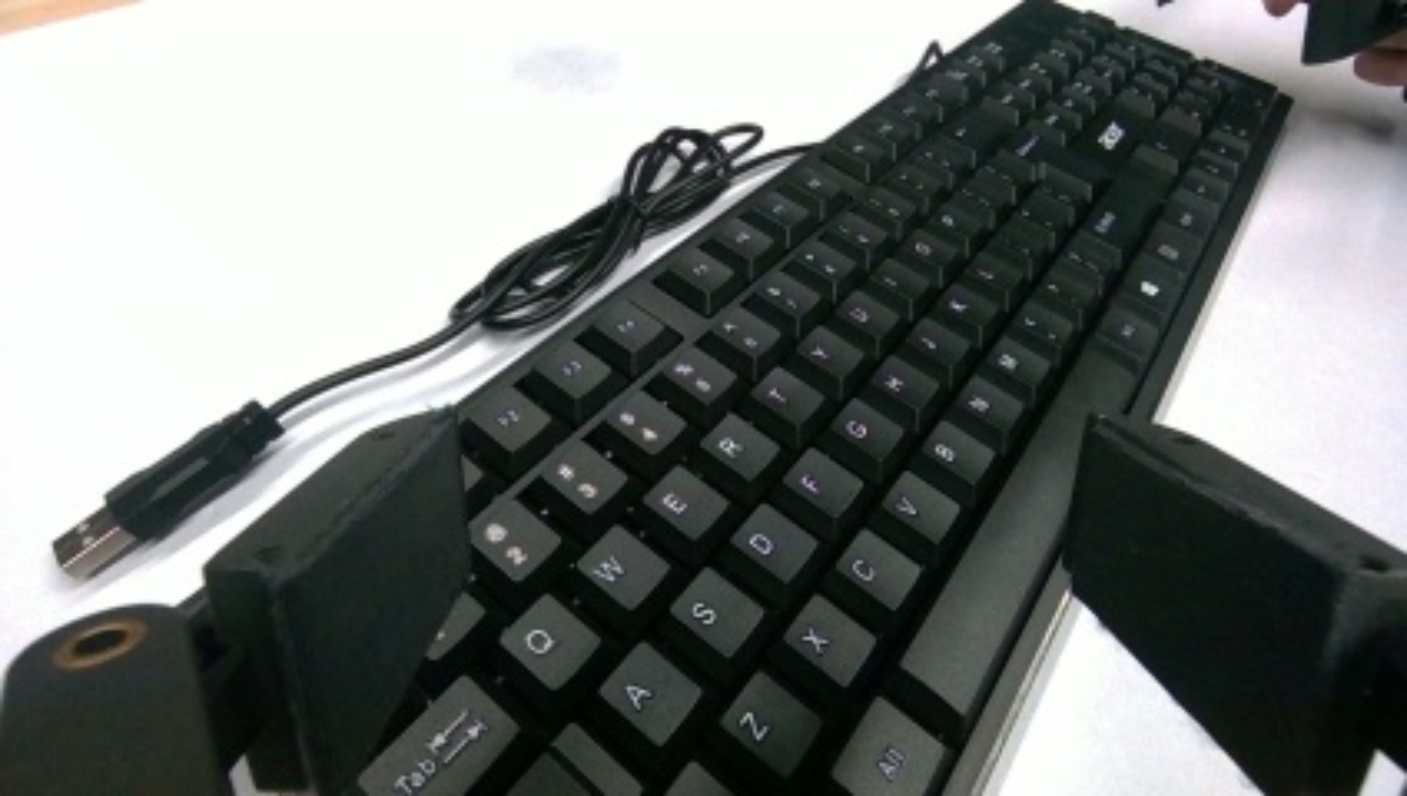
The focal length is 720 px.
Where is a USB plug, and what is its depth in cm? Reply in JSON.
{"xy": [167, 489], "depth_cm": 15.0}
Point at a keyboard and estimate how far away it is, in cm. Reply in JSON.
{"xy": [768, 452], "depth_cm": 15.9}
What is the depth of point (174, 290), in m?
0.199
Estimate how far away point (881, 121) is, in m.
0.254
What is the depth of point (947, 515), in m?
0.155
